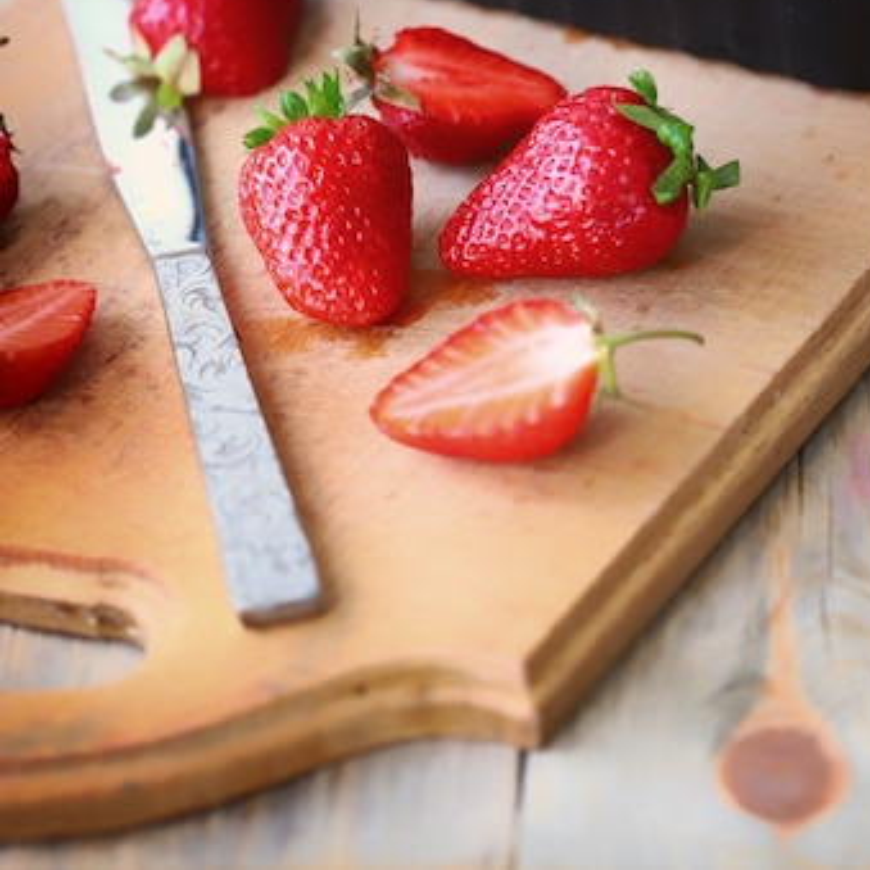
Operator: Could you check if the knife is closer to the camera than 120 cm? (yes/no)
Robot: yes
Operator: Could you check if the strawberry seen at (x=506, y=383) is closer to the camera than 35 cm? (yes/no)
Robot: no
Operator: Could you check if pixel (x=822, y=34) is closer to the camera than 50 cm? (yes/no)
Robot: no
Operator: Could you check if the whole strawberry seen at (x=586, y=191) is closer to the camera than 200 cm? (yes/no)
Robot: yes
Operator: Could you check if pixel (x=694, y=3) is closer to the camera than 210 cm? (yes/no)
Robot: yes
